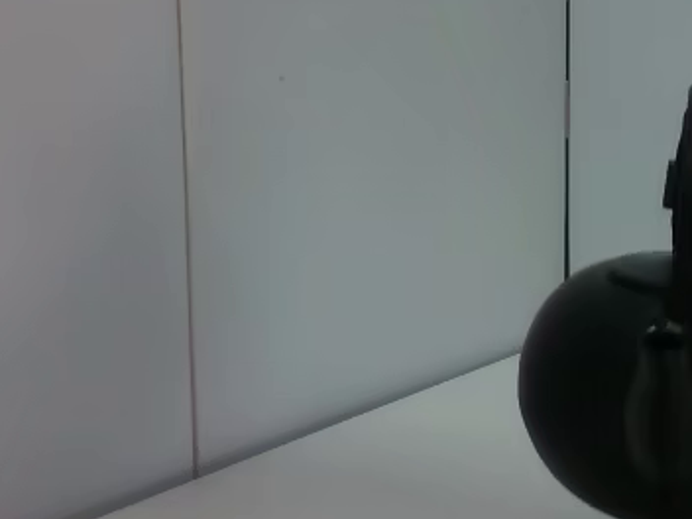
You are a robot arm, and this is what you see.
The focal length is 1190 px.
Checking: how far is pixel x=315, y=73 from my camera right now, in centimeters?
Approximately 71.1 cm

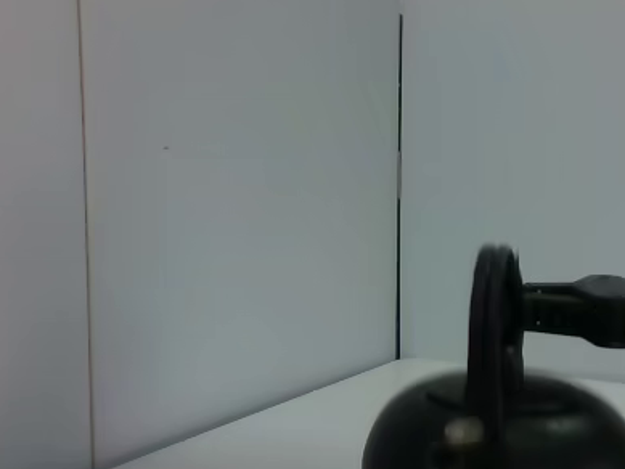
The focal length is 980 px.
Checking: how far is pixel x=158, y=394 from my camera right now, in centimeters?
Approximately 69.5 cm

